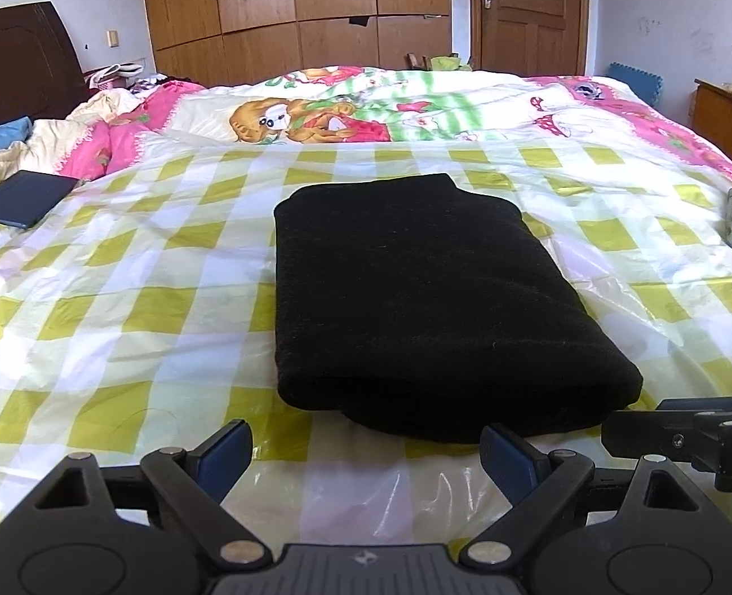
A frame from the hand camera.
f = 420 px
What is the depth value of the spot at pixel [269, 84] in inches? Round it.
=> Around 41 inches.
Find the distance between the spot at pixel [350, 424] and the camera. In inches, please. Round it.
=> Somewhere near 9 inches.
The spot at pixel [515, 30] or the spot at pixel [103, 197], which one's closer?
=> The nearer one is the spot at pixel [103, 197].
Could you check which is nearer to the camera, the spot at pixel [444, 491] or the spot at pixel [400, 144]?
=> Should be the spot at pixel [444, 491].
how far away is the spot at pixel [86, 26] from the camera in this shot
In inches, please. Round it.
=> Roughly 49 inches from the viewpoint.
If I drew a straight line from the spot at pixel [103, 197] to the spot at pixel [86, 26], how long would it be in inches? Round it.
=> The distance is about 59 inches.
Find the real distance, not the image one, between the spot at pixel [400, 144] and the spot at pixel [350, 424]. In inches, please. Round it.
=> Estimated: 20 inches.
